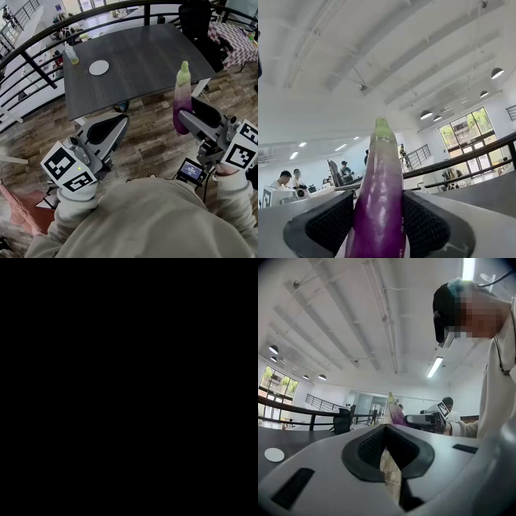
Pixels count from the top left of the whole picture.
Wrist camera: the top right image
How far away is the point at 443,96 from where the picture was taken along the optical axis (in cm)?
675.2

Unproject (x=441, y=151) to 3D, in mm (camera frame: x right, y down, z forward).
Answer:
(3589, 1456, 7519)

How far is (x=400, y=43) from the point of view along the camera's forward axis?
277.5 cm

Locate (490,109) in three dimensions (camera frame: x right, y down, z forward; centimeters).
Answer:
(625.9, -124.2, 608.4)

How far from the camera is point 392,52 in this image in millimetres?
3017

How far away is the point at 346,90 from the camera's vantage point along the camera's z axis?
364.1 cm

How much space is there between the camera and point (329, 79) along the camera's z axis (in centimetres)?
288.4

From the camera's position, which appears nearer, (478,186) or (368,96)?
(478,186)

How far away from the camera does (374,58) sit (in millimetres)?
2965

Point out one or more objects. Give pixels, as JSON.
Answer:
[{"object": "eggplant", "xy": [376, 220]}]

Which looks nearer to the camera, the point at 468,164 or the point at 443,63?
the point at 443,63

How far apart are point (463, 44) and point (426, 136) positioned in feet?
18.875

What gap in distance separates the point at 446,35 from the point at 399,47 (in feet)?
4.440

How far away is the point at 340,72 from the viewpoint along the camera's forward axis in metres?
2.812

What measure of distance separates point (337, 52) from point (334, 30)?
0.546 meters

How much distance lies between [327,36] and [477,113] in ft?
27.735

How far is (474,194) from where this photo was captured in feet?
2.488

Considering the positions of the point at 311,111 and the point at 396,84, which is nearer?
the point at 311,111
